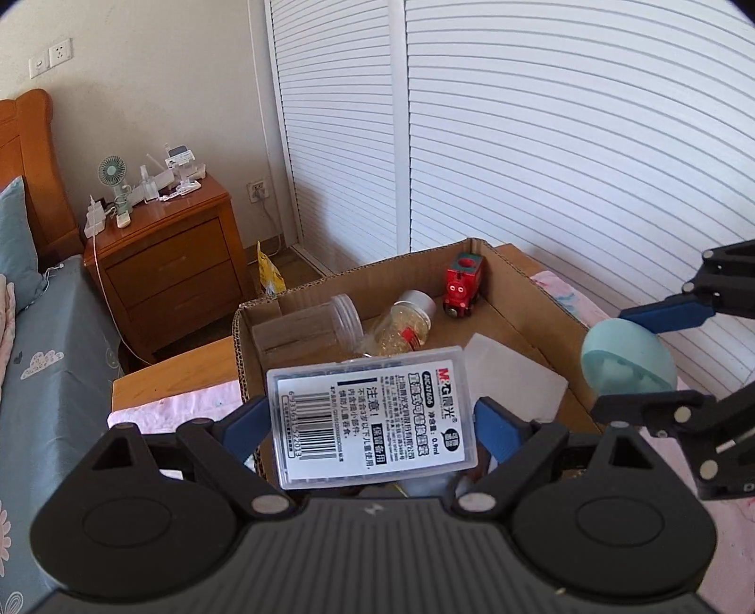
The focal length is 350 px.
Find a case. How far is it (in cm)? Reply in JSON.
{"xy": [373, 416], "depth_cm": 14.0}
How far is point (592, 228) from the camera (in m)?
0.435
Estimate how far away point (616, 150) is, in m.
0.345
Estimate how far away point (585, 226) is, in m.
0.446
